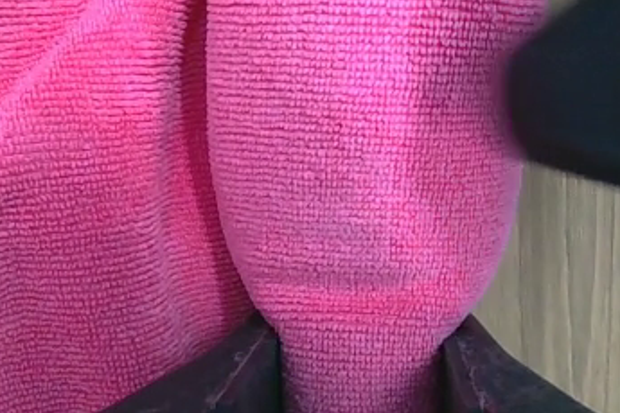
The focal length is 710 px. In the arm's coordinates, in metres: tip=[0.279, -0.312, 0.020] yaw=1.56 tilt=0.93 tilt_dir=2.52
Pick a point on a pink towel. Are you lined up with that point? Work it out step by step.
Pink towel: at (81, 42)
Where the gripper would land if it went straight down: (332, 298)
Offset right in the image ≈ -0.052 m
Offset up in the image ≈ 0.053 m
Image right, in the arm's axes = (cos(yaw), sin(yaw)) = (cos(1.56), sin(1.56)) = (0.011, 1.000)
Image up, in the arm's axes = (-sin(yaw), cos(yaw)) = (-1.000, 0.011)
Move = offset right · image right + offset up · image up = -0.052 · (0.011, 1.000) + 0.053 · (-1.000, 0.011) = (-0.054, -0.051) m
New position = tip + move = (0.279, -0.312) + (-0.054, -0.051) = (0.225, -0.363) m
Length of the move = √((-0.054)² + (-0.051)²) = 0.074 m
Lined up (within 0.02 m)? 0.074 ≥ 0.02, so no
